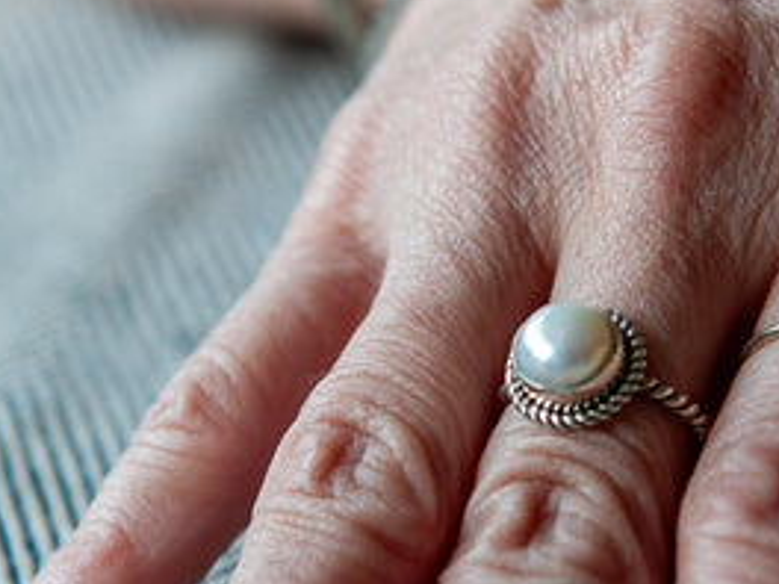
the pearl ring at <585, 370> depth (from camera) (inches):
9
